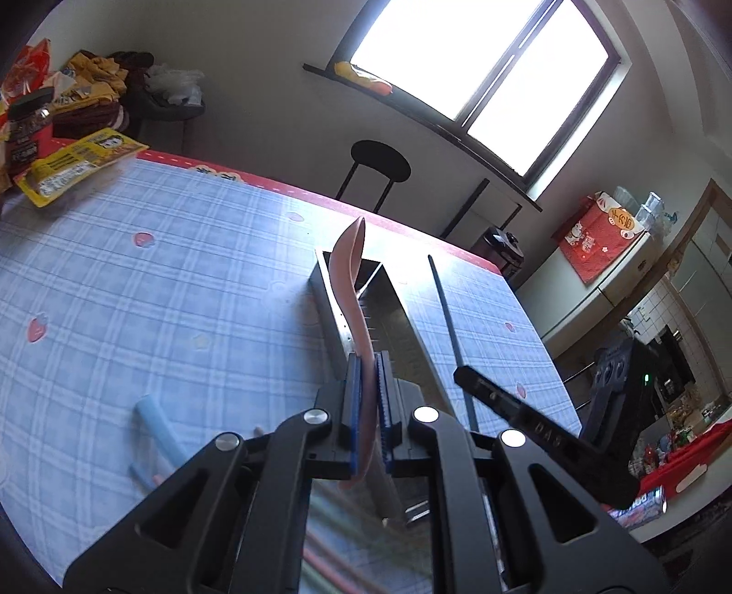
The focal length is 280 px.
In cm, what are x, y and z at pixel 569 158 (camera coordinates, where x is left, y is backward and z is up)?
(-126.3, -125.7, 83.4)

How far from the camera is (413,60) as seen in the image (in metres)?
0.93

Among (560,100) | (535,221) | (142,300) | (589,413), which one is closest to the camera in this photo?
(589,413)

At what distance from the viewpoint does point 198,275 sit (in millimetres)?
250

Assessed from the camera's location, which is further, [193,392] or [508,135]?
[508,135]

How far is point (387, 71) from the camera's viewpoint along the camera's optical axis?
962mm

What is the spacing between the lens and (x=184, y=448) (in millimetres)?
145

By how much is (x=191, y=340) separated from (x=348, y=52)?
3.875ft

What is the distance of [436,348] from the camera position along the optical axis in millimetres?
358

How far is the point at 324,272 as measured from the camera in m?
0.29

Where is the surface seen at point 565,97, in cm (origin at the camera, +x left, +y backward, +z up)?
(-122.0, -106.8, 119.7)

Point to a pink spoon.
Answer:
[349,278]

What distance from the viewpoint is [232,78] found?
746 millimetres

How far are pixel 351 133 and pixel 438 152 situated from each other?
1.390 ft

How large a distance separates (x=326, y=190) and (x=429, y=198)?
53.1 centimetres

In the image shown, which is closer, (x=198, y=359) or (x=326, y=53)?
(x=198, y=359)

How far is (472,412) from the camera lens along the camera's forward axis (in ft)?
1.00

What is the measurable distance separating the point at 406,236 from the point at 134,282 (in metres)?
0.47
